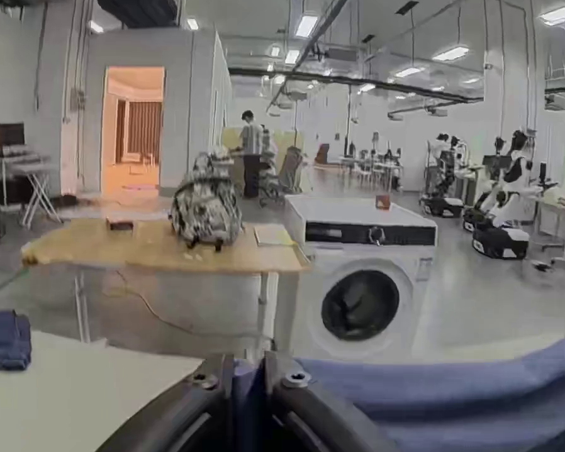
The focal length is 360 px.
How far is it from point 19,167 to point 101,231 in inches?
167.84

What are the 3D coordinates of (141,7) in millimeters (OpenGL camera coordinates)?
(-2139, 3395, -4572)

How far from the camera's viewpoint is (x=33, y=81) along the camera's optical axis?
4619 mm

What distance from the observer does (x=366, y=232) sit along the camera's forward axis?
4.564 ft

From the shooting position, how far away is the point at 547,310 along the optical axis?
2.568 metres

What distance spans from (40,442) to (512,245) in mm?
4654

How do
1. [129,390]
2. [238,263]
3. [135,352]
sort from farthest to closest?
[238,263], [135,352], [129,390]

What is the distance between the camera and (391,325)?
1.530m

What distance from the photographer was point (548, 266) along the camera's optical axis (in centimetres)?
362.9

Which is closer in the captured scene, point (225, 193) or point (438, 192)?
point (225, 193)

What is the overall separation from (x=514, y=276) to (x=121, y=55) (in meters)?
6.783

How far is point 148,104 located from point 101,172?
1.526 metres

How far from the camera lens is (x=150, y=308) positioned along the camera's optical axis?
2.297 m

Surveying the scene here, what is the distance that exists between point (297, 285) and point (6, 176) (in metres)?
4.816

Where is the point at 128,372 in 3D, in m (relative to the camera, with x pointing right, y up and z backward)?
(-0.358, -0.357, -0.757)

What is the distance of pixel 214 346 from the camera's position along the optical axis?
200.1 cm

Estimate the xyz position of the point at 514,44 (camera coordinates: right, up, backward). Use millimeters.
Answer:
(4551, 3304, -5375)

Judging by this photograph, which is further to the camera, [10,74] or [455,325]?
[10,74]

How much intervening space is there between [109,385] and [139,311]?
166.4cm

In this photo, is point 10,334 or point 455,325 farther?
point 455,325

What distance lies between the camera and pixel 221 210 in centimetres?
127.4

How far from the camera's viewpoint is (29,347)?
2.337 ft

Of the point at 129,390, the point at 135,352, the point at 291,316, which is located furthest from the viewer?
the point at 291,316
